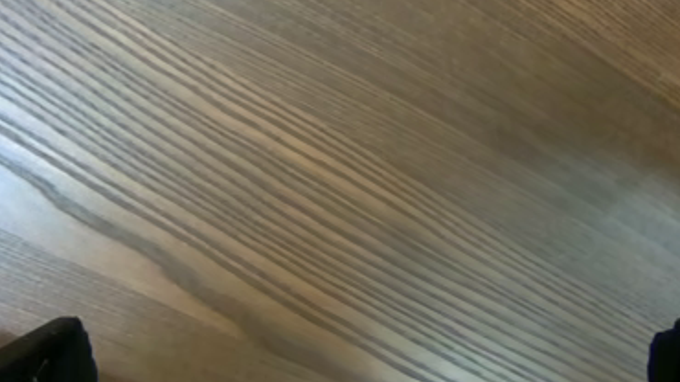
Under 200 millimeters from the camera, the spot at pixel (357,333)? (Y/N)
N.
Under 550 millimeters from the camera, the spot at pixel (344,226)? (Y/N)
Y.
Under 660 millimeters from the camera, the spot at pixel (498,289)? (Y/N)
Y.
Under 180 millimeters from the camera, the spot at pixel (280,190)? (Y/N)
N.
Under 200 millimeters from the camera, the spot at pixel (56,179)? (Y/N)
N.
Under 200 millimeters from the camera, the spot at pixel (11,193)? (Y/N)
N.
